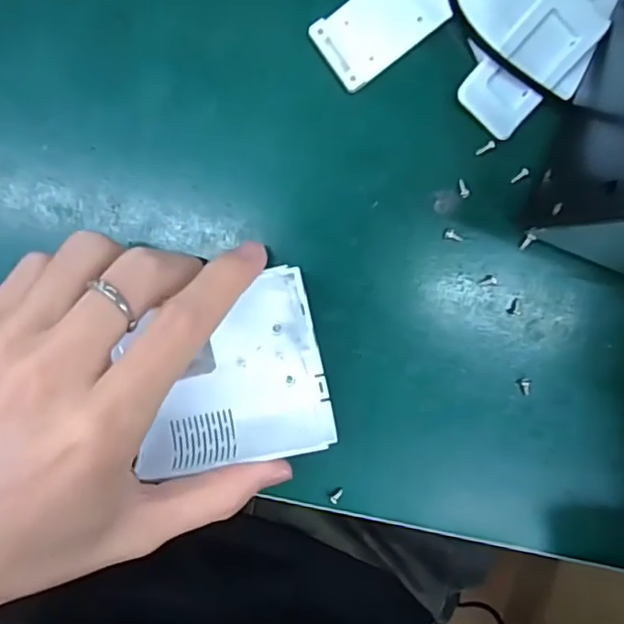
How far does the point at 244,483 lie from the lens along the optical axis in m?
0.207

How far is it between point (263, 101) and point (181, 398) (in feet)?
0.400

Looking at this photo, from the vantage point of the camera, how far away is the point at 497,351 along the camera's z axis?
24.0cm

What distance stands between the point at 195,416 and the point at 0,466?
0.265ft

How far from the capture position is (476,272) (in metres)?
0.237

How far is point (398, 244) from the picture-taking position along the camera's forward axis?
23.7 centimetres

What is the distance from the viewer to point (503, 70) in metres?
0.221

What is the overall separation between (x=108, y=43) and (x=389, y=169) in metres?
0.121

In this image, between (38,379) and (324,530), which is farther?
(324,530)

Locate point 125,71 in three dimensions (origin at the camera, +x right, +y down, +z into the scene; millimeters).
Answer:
(-74, -94, 222)

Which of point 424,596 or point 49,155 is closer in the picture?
point 49,155

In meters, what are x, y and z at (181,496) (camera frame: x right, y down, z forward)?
(-0.046, 0.065, 0.198)

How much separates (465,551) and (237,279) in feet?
0.989

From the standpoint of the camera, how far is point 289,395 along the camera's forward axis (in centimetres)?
22.5

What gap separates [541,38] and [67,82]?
180 mm

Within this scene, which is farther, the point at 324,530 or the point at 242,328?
the point at 324,530

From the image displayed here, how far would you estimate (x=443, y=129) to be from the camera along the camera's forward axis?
0.229 m

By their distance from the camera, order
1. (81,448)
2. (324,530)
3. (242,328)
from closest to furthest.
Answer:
(81,448) → (242,328) → (324,530)

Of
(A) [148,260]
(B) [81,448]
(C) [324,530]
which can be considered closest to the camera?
(B) [81,448]

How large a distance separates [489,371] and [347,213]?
0.088 metres

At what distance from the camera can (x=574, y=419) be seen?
0.251 meters

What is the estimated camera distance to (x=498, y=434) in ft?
0.802

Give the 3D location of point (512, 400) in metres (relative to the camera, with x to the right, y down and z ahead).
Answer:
(0.083, 0.037, 0.243)
